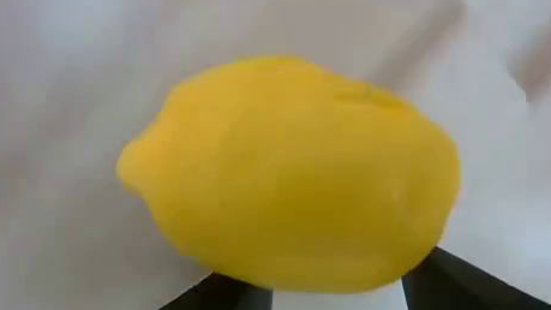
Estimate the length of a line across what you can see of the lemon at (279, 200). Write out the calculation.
Physical size ~ 4.9 cm
Edge pixels: (251, 283), (325, 71)
Size in the image = sqrt((325 - 251)**2 + (283 - 71)**2) = 225 px
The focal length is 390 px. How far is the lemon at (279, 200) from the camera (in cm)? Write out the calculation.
Distance from the camera = focal length * physical size / size in the image = 390 * 4.9 / 225 = 8.5 cm
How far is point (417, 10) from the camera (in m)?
0.109
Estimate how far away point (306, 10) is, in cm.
10.1
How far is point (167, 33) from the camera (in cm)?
9.5
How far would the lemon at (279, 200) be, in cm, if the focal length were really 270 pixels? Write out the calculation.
Distance from the camera = focal length * physical size / size in the image = 270 * 4.9 / 225 = 5.9 cm
